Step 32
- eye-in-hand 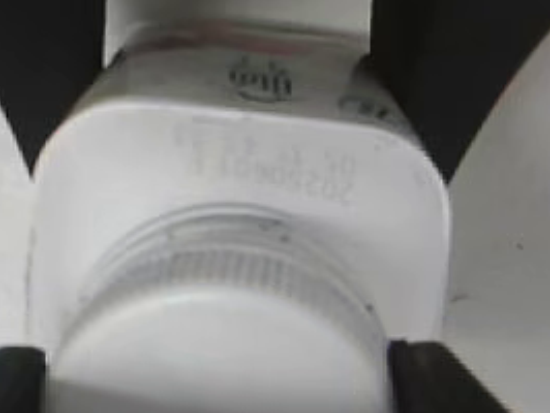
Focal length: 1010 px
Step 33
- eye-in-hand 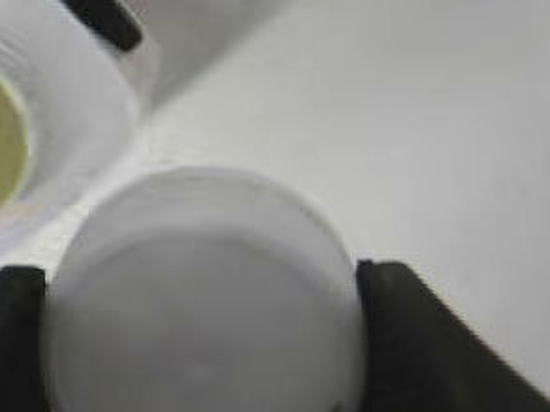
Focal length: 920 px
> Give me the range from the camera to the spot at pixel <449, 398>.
8.8 cm.
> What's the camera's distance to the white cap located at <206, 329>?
10.9 cm.
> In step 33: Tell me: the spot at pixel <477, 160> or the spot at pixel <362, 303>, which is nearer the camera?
The spot at pixel <362, 303>.
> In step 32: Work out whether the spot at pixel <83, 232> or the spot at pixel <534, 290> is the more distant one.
The spot at pixel <534, 290>.
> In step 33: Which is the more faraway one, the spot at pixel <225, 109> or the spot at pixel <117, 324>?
The spot at pixel <225, 109>.
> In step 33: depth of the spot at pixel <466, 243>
29.0 cm.
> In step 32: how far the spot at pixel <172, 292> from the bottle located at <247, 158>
3.2 cm.
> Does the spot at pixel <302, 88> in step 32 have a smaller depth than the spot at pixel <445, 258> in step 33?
Yes.
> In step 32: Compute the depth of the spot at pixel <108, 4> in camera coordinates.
22.4 cm.
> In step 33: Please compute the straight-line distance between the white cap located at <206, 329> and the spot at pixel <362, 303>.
1.9 cm.
